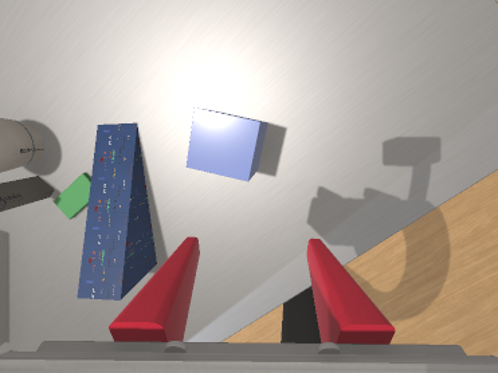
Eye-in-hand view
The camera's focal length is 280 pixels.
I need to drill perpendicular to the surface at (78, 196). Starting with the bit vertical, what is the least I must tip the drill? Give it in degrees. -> 0
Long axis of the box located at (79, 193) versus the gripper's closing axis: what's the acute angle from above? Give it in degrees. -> 38
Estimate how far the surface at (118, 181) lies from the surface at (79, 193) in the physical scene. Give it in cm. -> 7.3
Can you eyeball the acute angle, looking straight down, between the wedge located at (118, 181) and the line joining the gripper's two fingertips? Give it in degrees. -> 87
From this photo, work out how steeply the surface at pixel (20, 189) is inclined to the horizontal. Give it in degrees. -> 90
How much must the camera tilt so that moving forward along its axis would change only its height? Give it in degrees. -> 16
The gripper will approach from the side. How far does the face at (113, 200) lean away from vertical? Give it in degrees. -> 66
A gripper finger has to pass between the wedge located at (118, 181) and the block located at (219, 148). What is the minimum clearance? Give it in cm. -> 7.9
